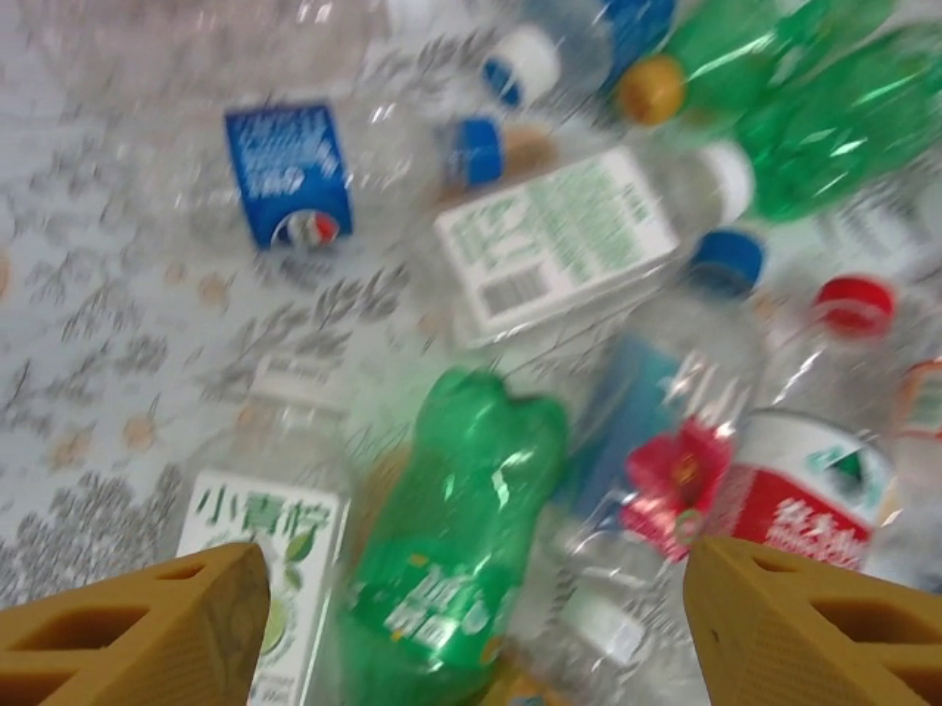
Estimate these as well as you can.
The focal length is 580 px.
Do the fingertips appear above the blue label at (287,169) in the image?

no

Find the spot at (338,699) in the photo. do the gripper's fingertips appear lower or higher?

higher

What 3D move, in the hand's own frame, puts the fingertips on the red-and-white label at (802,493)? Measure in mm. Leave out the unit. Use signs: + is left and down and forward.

[-121, 65, 100]

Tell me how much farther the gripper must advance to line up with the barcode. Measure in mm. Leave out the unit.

156

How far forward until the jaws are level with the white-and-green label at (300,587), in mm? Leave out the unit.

80

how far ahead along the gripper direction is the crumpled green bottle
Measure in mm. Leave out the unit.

83

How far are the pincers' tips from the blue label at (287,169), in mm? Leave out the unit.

179

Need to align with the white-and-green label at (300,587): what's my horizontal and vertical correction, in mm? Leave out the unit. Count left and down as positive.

[61, 92]

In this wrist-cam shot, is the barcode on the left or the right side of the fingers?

right

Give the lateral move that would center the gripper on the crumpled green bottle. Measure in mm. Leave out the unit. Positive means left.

8

